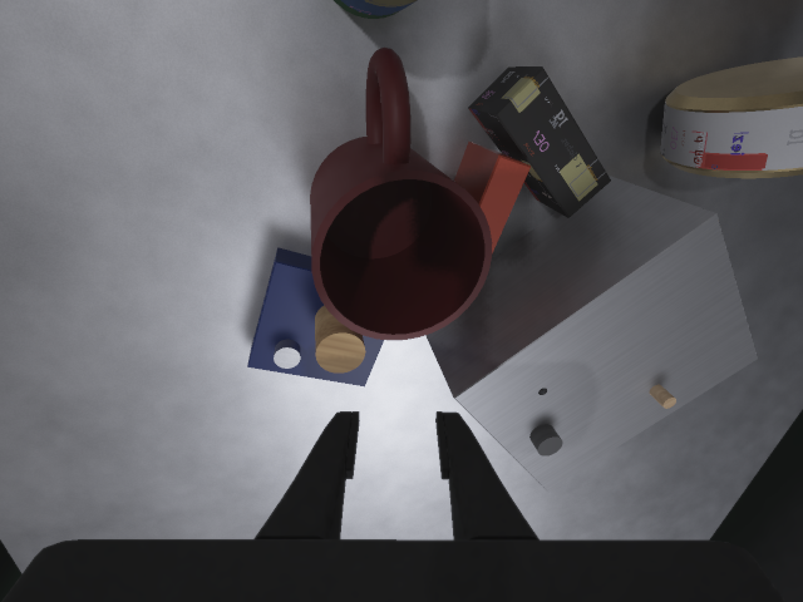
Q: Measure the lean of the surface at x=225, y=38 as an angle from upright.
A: about 90°
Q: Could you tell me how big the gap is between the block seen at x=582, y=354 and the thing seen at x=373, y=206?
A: about 4 cm
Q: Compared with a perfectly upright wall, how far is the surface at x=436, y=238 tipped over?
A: about 0°
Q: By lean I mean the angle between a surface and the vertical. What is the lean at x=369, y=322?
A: about 0°
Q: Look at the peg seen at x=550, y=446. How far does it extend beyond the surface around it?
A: about 1 cm
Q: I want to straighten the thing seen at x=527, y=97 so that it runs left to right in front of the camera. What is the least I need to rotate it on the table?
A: about 47°
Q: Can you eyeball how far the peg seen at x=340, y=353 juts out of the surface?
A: about 3 cm
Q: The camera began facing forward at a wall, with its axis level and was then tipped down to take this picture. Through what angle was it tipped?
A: about 59°
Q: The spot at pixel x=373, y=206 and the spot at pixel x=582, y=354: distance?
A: about 13 cm
